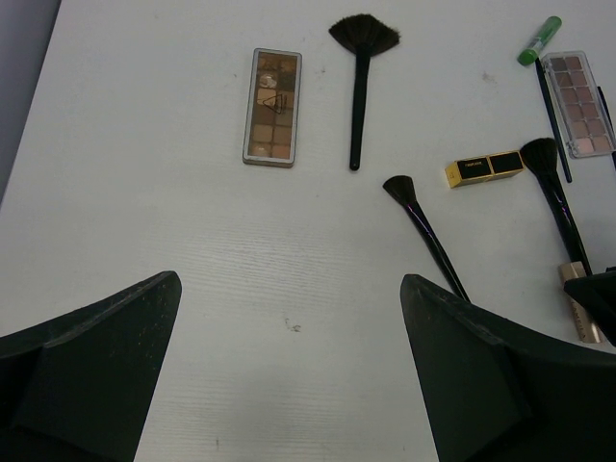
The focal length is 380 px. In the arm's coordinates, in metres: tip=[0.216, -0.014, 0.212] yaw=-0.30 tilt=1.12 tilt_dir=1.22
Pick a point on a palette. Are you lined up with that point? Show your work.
Palette: pixel (274, 82)
Spot straight below the gripper: (273, 306)
Offset right in the image ≈ -0.004 m
Offset up in the image ≈ 0.230 m
Image right, in the arm's axes = (cos(yaw), sin(yaw)) = (cos(-0.30), sin(-0.30)) = (0.955, -0.296)
Image up, in the arm's axes = (-sin(yaw), cos(yaw)) = (0.296, 0.955)
Move = offset right × image right + offset up × image up = -0.004 × (0.955, -0.296) + 0.230 × (0.296, 0.955) = (0.064, 0.221) m
New position = tip + move = (0.216, -0.014) + (0.064, 0.221) = (0.280, 0.207) m
Length of the move = √(0.064² + 0.221²) = 0.230 m
Lined up (within 0.02 m)? 0.230 ≥ 0.02, so no
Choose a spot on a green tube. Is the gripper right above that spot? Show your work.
Green tube: pixel (529, 55)
Spot straight below the gripper: (273, 306)
Offset right in the image ≈ 0.282 m
Offset up in the image ≈ 0.281 m
Image right, in the arm's axes = (cos(yaw), sin(yaw)) = (cos(-0.30), sin(-0.30)) = (0.955, -0.296)
Image up, in the arm's axes = (-sin(yaw), cos(yaw)) = (0.296, 0.955)
Move = offset right × image right + offset up × image up = 0.282 × (0.955, -0.296) + 0.281 × (0.296, 0.955) = (0.352, 0.185) m
New position = tip + move = (0.216, -0.014) + (0.352, 0.185) = (0.568, 0.171) m
Length of the move = √(0.352² + 0.185²) = 0.398 m
Lined up (within 0.02 m)? 0.398 ≥ 0.02, so no
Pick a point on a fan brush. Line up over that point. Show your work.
Fan brush: pixel (540, 154)
Spot straight below the gripper: (273, 306)
Offset right in the image ≈ 0.278 m
Offset up in the image ≈ 0.159 m
Image right, in the arm's axes = (cos(yaw), sin(yaw)) = (cos(-0.30), sin(-0.30)) = (0.955, -0.296)
Image up, in the arm's axes = (-sin(yaw), cos(yaw)) = (0.296, 0.955)
Move = offset right × image right + offset up × image up = 0.278 × (0.955, -0.296) + 0.159 × (0.296, 0.955) = (0.313, 0.070) m
New position = tip + move = (0.216, -0.014) + (0.313, 0.070) = (0.529, 0.056) m
Length of the move = √(0.313² + 0.070²) = 0.321 m
Lined up before moving (within 0.02 m)? 0.321 ≥ 0.02, so no
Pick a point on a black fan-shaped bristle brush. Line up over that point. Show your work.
Black fan-shaped bristle brush: pixel (362, 34)
Spot straight below the gripper: (273, 306)
Offset right in the image ≈ 0.091 m
Offset up in the image ≈ 0.297 m
Image right, in the arm's axes = (cos(yaw), sin(yaw)) = (cos(-0.30), sin(-0.30)) = (0.955, -0.296)
Image up, in the arm's axes = (-sin(yaw), cos(yaw)) = (0.296, 0.955)
Move = offset right × image right + offset up × image up = 0.091 × (0.955, -0.296) + 0.297 × (0.296, 0.955) = (0.175, 0.257) m
New position = tip + move = (0.216, -0.014) + (0.175, 0.257) = (0.391, 0.243) m
Length of the move = √(0.175² + 0.257²) = 0.311 m
Lined up before moving (within 0.02 m)? 0.311 ≥ 0.02, so no
